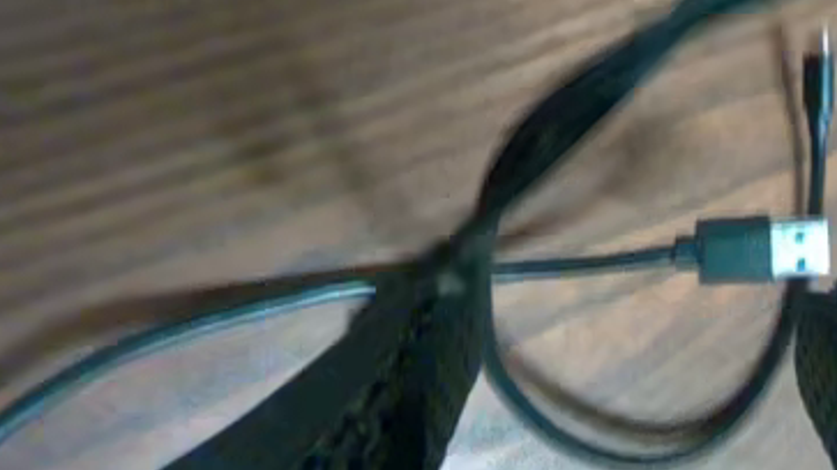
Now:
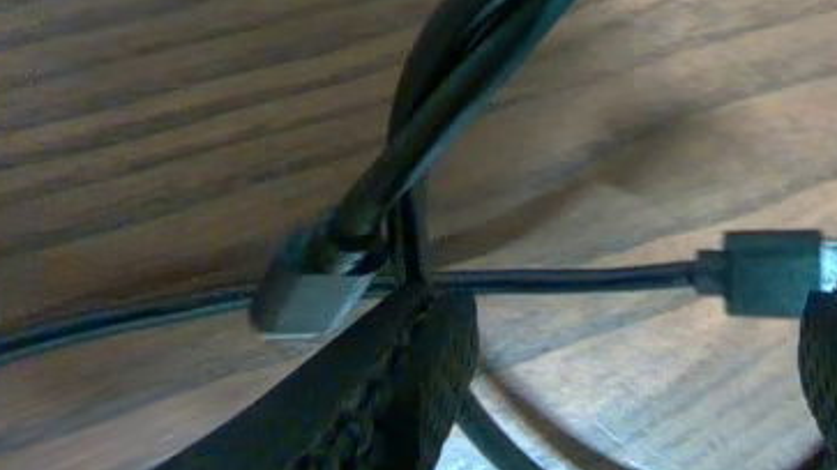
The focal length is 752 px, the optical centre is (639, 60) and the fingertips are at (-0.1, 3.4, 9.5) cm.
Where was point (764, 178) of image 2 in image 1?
[711, 179]
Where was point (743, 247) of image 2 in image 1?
[711, 232]
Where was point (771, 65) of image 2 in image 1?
[712, 87]
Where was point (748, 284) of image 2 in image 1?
[716, 261]
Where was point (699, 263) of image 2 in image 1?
[678, 247]
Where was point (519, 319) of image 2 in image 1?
[530, 302]
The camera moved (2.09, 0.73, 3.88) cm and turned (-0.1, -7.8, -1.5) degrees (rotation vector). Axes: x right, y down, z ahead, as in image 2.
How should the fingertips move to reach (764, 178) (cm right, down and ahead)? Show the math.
Same point in image 1: (711, 179)
Lens distortion: small
Corrected for the turn = (711, 179) rotated by (0.1, 7.8, 1.5) degrees = (813, 184)
Disparity in x = 813 - 764 = 49 px
Pixels from centre = 813 - 639 = 174 px
Depth = (focal length * move right - pixels from centre * move ahead) / disparity = (752 * 2.09 - 174 * 3.88) / 49 = (1571.68 - 675.12) / 49 = 896.56 / 49 = 18.3 cm
Right of the camera = (x - centre x) * depth / focal length = (764 - 639) * 18.3 / 752 = 3.0 cm
Down from the camera = (y - centre y) * depth / focal length = (178 - 60) * 18.3 / 752 = 2.9 cm
Offset = (right, down, depth) - fingertips = (3.0, 2.9, 18.3) - (-0.1, 3.4, 9.5) = (3.1, -0.5, 8.8) cm
Between the fingers? no
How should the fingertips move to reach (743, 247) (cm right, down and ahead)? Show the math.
Same point in image 1: (711, 232)
Lens distortion: small
Corrected for the turn = (711, 232) rotated by (0.1, 7.8, 1.5) degrees = (812, 238)
Disparity in x = 812 - 743 = 69 px
Pixels from centre = 812 - 639 = 173 px
Depth = (focal length * move right - pixels from centre * move ahead) / disparity = (752 * 2.09 - 173 * 3.88) / 69 = (1571.68 - 671.24) / 69 = 900.44 / 69 = 13.0 cm
Right of the camera = (x - centre x) * depth / focal length = (743 - 639) * 13.0 / 752 = 1.8 cm
Down from the camera = (y - centre y) * depth / focal length = (247 - 60) * 13.0 / 752 = 3.2 cm
Offset = (right, down, depth) - fingertips = (1.8, 3.2, 13.0) - (-0.1, 3.4, 9.5) = (1.9, -0.2, 3.5) cm
Between the fingers? no
